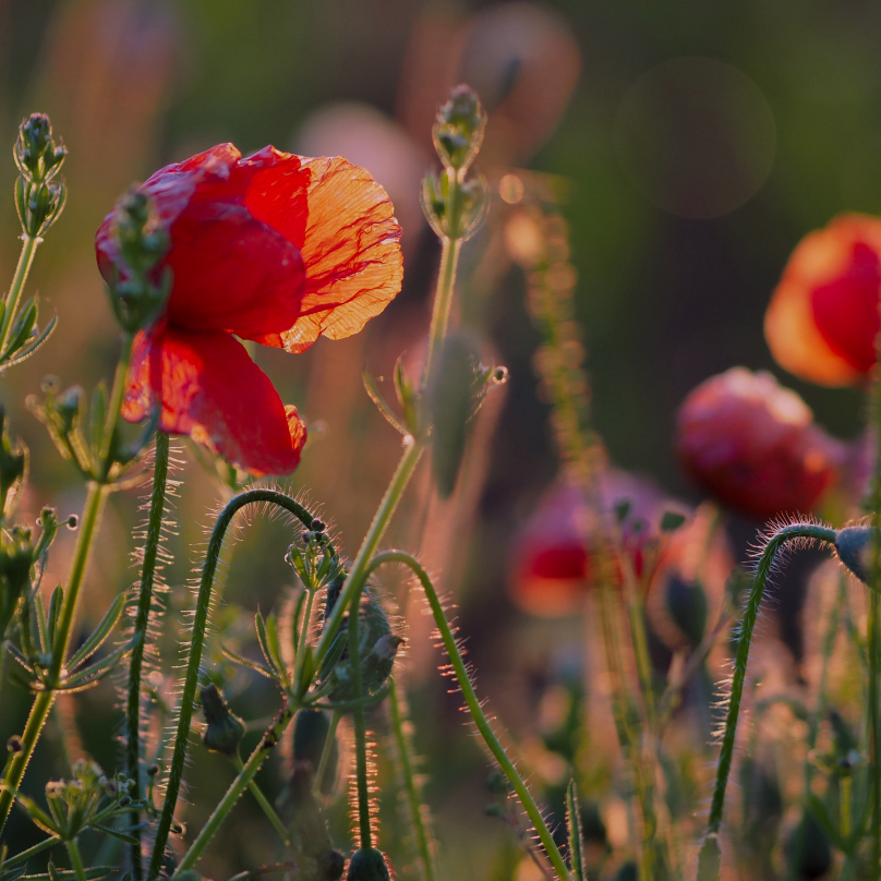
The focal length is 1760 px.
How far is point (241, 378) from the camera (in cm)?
28.1
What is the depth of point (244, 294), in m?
0.28
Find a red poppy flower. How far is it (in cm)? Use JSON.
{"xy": [254, 291], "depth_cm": 27.9}
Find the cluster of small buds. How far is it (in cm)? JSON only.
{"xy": [457, 158], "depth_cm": 26.2}
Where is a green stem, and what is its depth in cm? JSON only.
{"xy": [141, 639], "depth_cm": 28.0}
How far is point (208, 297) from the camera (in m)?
0.28
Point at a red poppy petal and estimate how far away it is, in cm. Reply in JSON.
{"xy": [336, 249], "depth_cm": 30.6}
